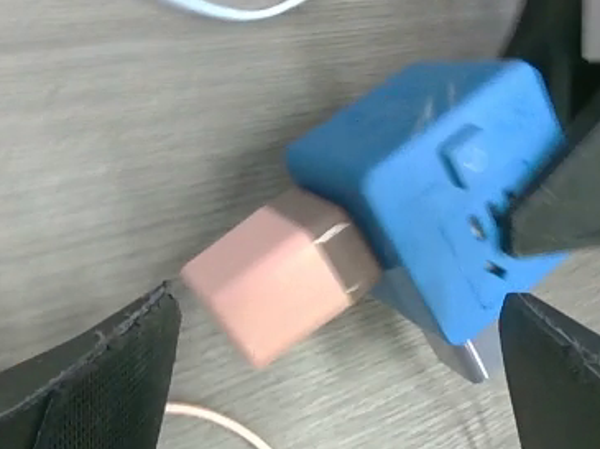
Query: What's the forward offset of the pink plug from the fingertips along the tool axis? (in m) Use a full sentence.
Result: The axial distance from the jaws to the pink plug is 0.014 m.
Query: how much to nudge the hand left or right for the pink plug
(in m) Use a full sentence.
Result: The off-center distance of the pink plug from the gripper centerline is 0.018 m left.
